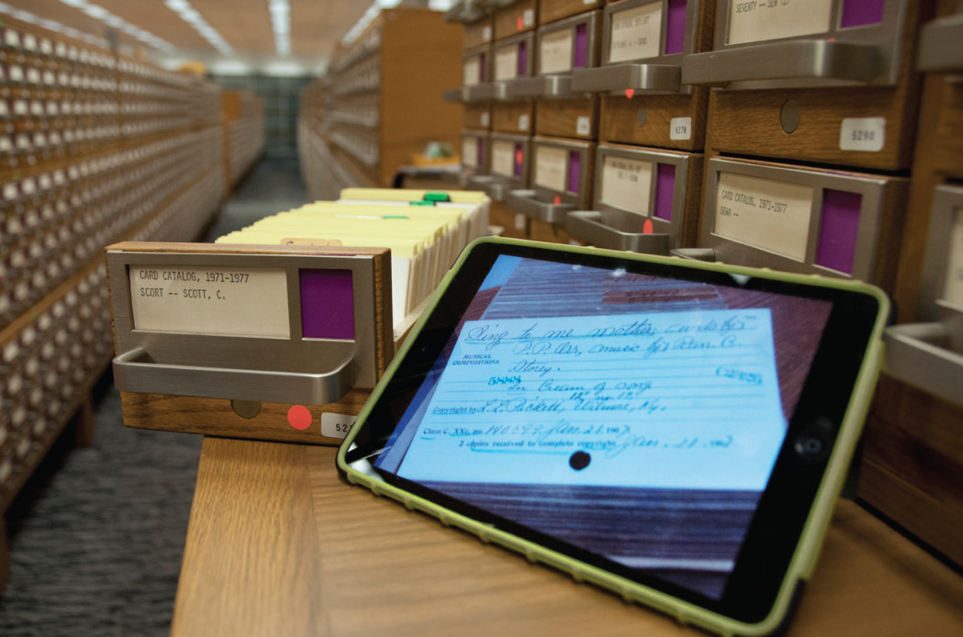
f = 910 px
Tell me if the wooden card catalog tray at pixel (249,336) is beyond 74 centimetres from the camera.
No.

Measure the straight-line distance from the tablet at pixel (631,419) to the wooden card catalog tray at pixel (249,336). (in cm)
22.5

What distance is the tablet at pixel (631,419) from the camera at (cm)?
41.8

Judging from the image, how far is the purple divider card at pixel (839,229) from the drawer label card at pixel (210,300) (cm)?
34.2

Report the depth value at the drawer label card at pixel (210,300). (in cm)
51.7

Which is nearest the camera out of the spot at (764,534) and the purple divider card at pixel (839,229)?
spot at (764,534)

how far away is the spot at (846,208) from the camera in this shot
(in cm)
45.9

